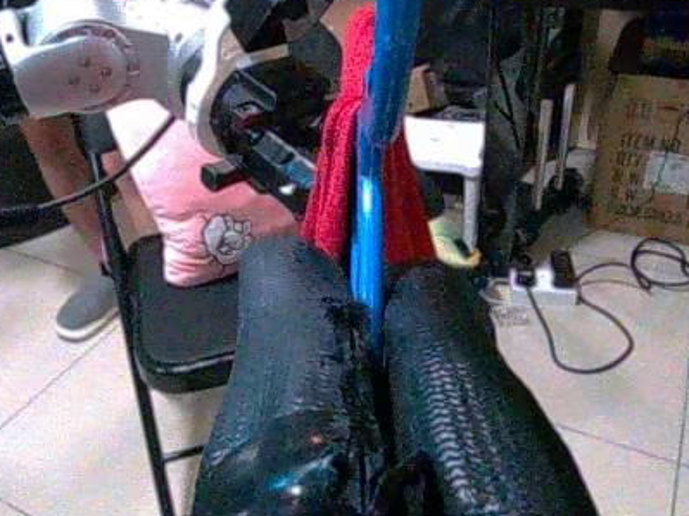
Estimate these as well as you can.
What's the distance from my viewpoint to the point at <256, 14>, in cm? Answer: 31.4 cm.
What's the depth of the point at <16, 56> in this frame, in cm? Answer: 33.6 cm.
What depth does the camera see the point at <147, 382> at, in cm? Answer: 88.4 cm.
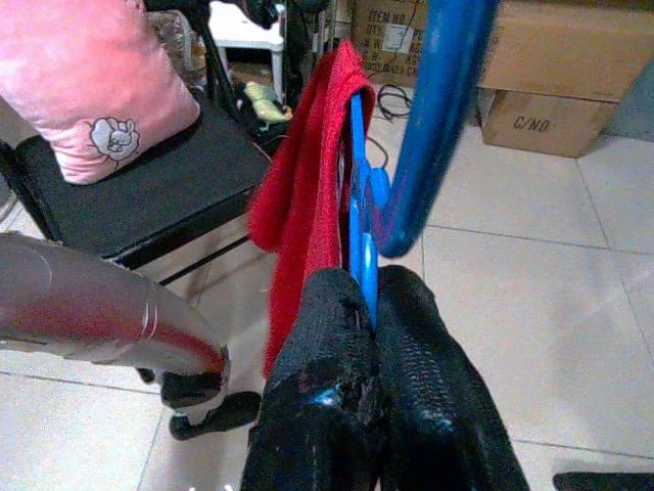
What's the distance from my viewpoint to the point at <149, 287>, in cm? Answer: 43.0 cm.
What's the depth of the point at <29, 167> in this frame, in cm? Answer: 74.2 cm.
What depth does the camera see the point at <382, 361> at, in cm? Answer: 6.7 cm.
